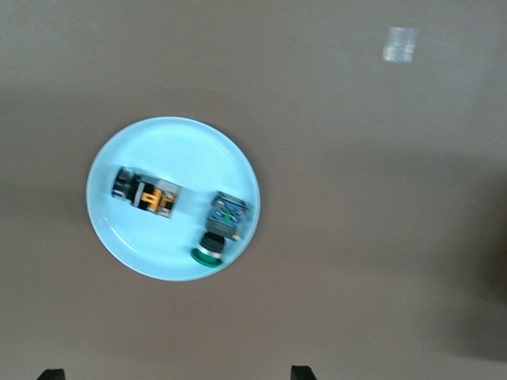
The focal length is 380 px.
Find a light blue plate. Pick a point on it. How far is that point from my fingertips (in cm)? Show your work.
Where the fingertips would meet: pixel (180, 375), depth ≈ 16.4 cm
Light blue plate: pixel (180, 150), depth ≈ 40.3 cm
Forward = object depth - fingertip depth = 40.3 - 16.4 = 23.9 cm
Right of the fingertips ≈ -1.5 cm
Down from the fingertips ≈ -14.7 cm
Distance = √(forward² + right² + down²) = √(23.9² + (-1.5)² + (-14.7)²) = 28.1 cm
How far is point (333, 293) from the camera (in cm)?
46.8
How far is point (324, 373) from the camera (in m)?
0.516
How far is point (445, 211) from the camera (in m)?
0.424
